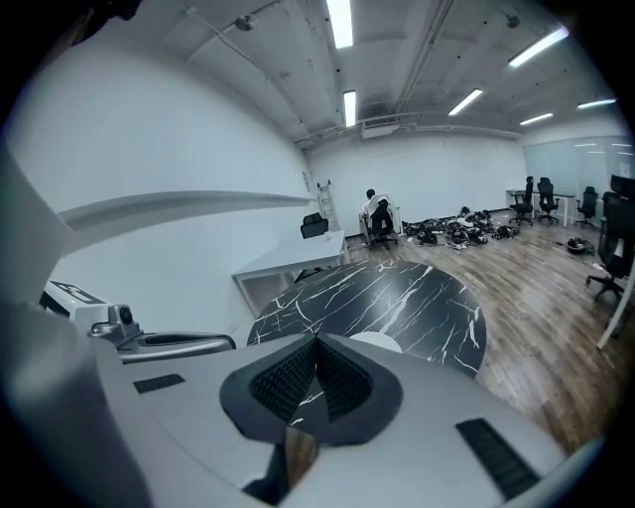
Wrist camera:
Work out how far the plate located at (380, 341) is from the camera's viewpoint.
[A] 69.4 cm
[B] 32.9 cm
B
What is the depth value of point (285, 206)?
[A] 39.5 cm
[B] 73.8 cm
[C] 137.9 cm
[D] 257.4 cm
D
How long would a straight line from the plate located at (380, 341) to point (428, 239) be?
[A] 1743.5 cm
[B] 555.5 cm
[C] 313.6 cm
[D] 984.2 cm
C
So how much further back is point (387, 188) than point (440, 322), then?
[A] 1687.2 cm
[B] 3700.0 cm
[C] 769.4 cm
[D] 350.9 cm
D
